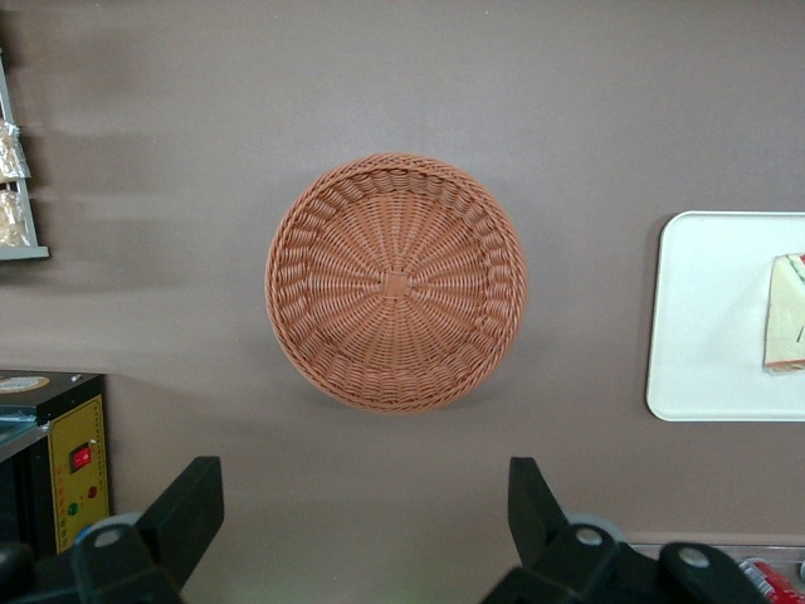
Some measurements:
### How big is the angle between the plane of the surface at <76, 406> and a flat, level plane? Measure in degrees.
Approximately 90°.

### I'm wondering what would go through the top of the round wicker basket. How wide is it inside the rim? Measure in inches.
Approximately 11in.

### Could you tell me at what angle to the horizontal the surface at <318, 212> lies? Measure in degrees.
Approximately 55°.

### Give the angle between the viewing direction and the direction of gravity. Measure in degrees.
Approximately 8°.

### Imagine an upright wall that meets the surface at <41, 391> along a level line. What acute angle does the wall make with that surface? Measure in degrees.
Approximately 2°.

